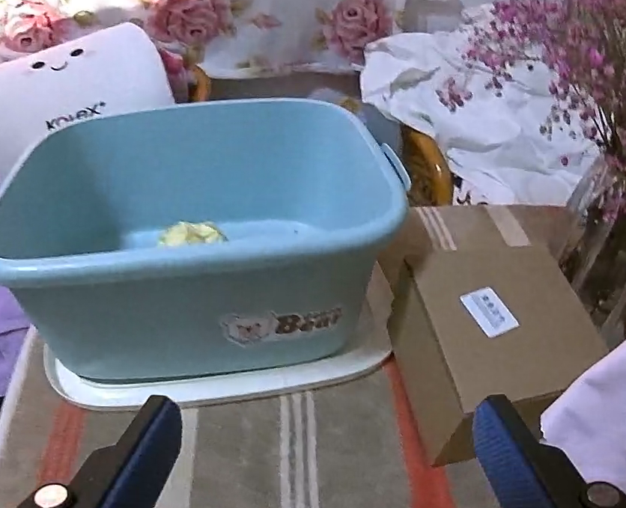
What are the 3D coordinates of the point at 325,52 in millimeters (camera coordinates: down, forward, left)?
(-496, 1056, -28)

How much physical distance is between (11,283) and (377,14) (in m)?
1.02

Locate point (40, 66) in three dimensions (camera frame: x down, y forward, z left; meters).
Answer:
(-0.352, 0.692, 0.503)

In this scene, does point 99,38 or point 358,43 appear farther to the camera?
point 358,43

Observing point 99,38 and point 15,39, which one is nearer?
point 99,38

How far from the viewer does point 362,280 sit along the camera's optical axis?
344mm

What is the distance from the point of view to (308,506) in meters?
0.30

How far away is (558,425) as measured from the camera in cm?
17.0

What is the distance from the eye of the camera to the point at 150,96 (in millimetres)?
727

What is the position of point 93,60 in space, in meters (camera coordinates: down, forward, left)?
(-0.357, 0.718, 0.398)

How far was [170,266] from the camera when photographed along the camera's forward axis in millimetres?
269

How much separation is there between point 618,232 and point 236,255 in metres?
0.28

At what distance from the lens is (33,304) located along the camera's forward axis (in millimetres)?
287

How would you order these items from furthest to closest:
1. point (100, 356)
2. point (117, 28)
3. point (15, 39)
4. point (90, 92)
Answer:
1. point (15, 39)
2. point (117, 28)
3. point (90, 92)
4. point (100, 356)

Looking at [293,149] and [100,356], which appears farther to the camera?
[293,149]

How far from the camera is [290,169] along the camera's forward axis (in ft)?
1.68

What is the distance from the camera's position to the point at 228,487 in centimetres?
30.7

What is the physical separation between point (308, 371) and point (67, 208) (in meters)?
0.30

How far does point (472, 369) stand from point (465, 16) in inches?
41.80

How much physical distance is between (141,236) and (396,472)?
0.38 m

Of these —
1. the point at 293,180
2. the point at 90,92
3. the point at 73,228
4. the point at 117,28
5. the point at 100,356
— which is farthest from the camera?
the point at 117,28

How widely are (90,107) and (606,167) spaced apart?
748 millimetres

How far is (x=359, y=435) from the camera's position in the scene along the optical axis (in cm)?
34.4
